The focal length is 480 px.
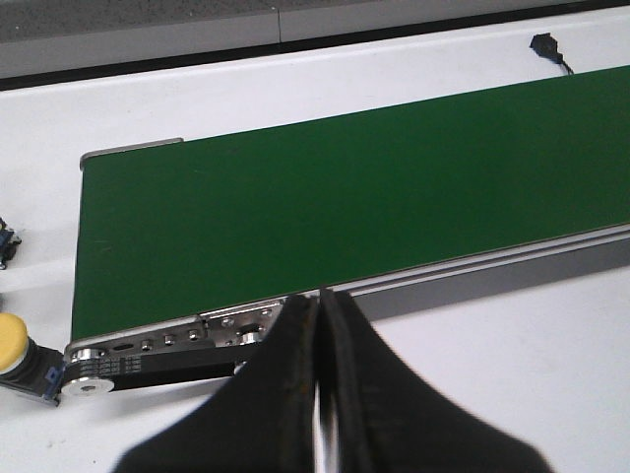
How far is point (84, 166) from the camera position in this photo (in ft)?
1.213

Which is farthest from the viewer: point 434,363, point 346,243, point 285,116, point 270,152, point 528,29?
point 528,29

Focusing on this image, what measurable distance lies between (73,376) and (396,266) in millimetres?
202

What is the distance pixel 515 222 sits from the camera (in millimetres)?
334

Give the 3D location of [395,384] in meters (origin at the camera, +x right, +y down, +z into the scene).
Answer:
(0.013, 0.027, 0.076)

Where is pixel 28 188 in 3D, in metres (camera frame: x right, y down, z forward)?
(-0.262, -0.024, 0.444)

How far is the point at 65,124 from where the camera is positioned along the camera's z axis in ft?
1.607

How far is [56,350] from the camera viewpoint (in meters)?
0.327

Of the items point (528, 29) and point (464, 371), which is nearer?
point (464, 371)

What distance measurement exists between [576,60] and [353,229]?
0.379 metres

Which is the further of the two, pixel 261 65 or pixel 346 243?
pixel 261 65

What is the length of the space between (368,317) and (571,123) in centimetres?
22.3

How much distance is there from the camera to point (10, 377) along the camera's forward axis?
295 mm

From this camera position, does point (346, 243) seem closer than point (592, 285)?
Yes

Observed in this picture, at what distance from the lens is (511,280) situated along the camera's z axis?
36.8 centimetres

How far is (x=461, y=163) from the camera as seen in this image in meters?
0.365

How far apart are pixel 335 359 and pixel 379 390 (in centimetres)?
1.8

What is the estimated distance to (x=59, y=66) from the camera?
521mm

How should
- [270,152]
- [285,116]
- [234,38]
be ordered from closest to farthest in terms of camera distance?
[270,152], [285,116], [234,38]

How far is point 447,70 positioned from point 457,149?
0.196 meters

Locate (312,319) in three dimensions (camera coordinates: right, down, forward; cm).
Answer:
(-0.1, 2.3, 10.5)

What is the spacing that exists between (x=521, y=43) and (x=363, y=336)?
22.03 inches

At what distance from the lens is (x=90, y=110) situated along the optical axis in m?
0.502
